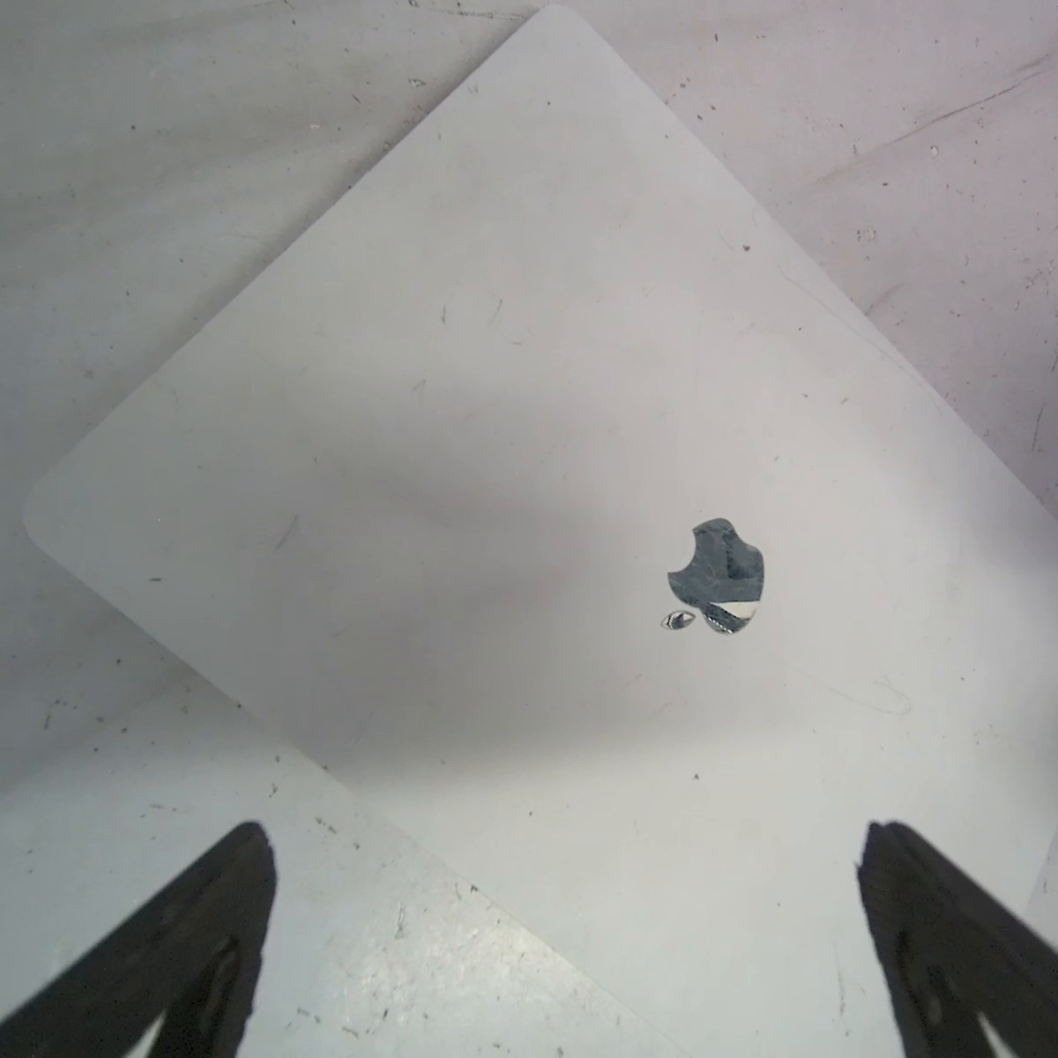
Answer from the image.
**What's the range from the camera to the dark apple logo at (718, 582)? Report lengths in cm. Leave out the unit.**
18.4

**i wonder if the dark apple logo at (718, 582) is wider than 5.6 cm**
No.

